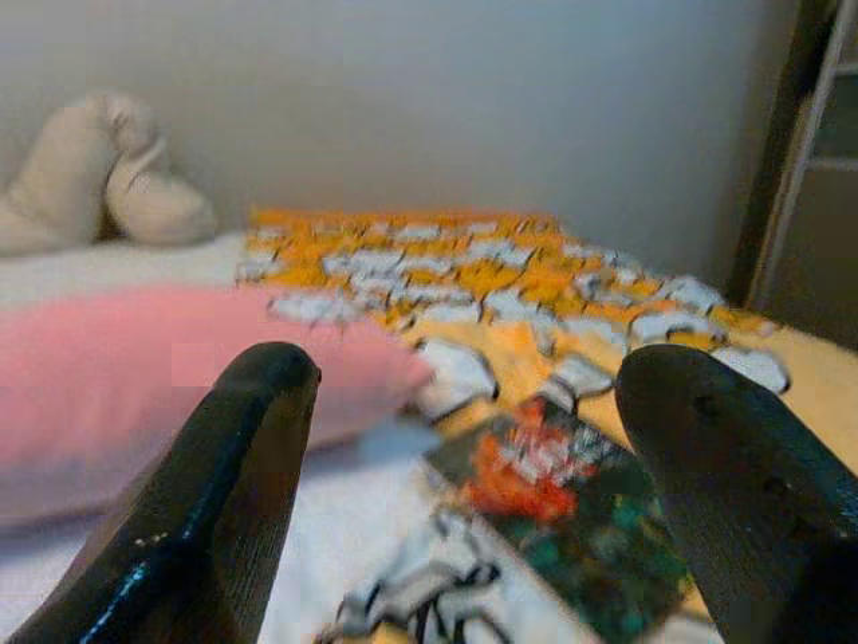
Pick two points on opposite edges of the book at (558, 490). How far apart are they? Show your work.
True size: about 20.0 cm
Endpoints: (485, 421), (677, 604)
Size in pixels = sqrt((677 - 485)^2 + (604 - 421)^2) = 265 px
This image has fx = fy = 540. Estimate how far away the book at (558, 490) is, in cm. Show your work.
Distance from the camera = focal length * true size / size in pixels = 540 * 20.0 / 265 = 40.8 cm
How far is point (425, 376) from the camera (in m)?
0.45
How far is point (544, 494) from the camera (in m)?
0.41
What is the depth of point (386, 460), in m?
0.48
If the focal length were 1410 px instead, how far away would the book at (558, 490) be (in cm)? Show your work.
Distance from the camera = focal length * true size / size in pixels = 1410 * 20.0 / 265 = 106.4 cm
